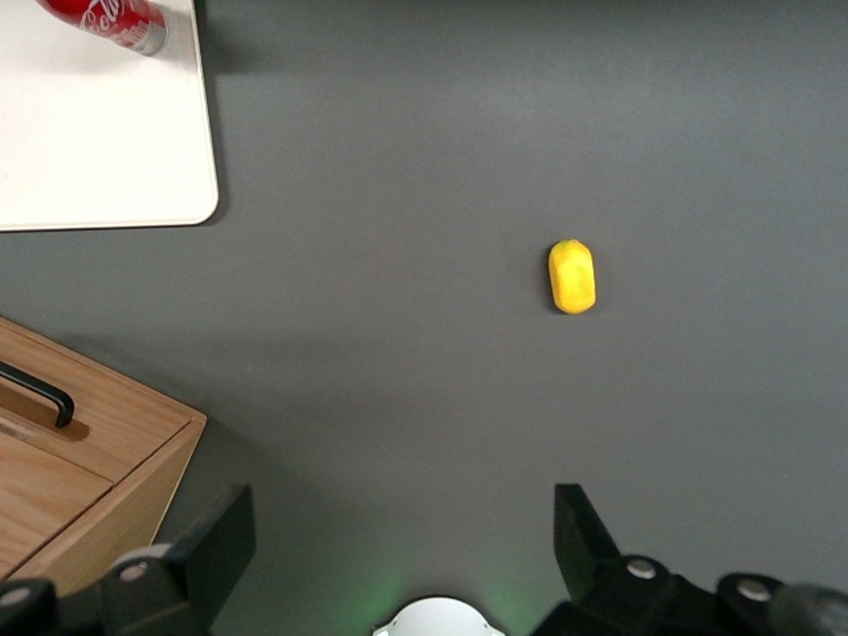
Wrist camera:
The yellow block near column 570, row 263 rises 0.048 metres from the table.
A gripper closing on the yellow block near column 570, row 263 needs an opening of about 0.042 metres.
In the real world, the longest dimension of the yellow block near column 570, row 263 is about 0.079 metres.
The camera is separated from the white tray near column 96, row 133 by 0.556 metres.
